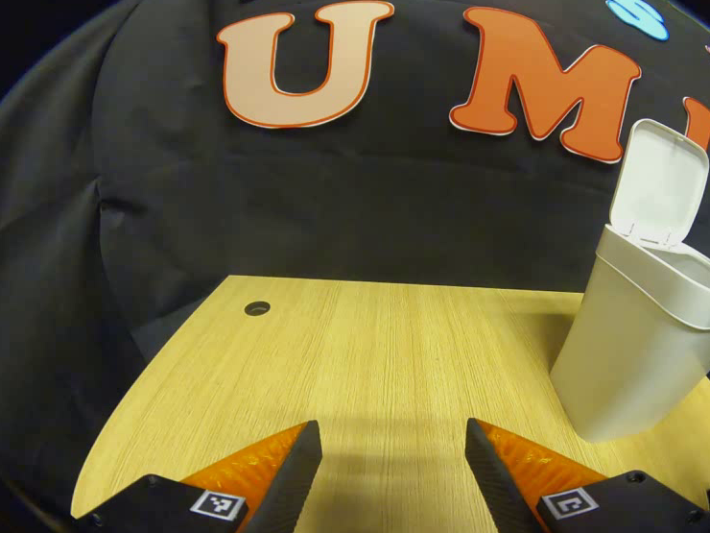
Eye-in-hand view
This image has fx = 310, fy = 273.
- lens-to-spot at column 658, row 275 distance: 20 cm
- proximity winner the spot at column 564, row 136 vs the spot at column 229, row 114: the spot at column 564, row 136
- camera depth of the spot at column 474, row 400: 35 cm
